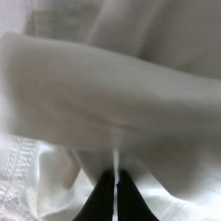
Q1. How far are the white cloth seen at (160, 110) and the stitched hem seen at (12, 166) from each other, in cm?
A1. 7.3

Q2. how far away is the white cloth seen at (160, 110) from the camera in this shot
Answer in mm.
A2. 78

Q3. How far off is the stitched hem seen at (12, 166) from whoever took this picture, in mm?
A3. 94

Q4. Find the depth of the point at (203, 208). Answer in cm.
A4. 9.2

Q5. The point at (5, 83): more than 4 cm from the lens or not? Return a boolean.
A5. true

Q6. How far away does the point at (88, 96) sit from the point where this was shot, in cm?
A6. 8.1

